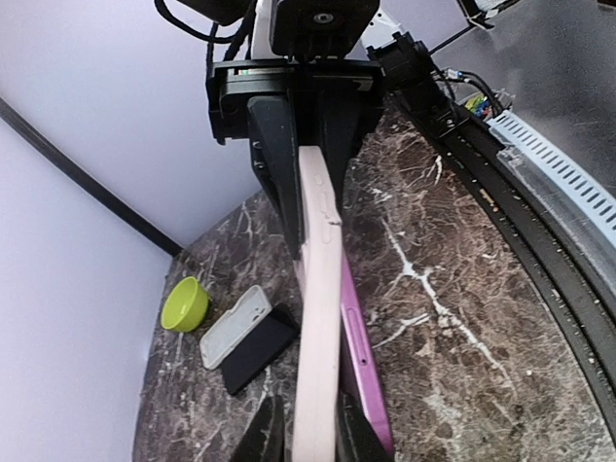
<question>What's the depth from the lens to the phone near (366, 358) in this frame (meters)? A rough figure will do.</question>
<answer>Roughly 0.10 meters</answer>
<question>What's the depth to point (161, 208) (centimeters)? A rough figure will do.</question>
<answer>Roughly 88 centimeters</answer>
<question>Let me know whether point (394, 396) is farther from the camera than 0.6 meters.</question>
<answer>No</answer>
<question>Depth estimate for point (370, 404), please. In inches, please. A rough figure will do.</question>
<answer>Roughly 3 inches</answer>
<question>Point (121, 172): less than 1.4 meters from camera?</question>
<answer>Yes</answer>
